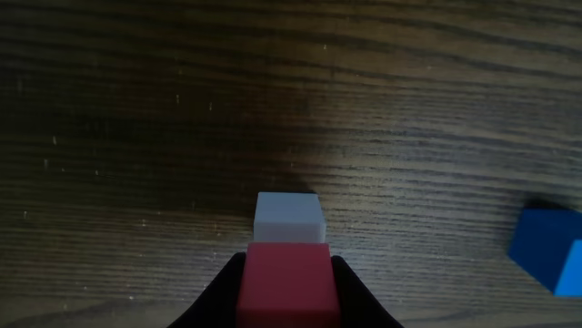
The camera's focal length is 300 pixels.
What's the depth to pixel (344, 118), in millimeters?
120
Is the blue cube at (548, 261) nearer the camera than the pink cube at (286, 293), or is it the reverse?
pink cube
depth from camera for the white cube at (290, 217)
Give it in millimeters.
113
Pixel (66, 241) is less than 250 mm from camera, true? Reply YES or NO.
YES
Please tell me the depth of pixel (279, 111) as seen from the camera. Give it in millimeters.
119
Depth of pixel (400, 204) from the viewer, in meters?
0.132
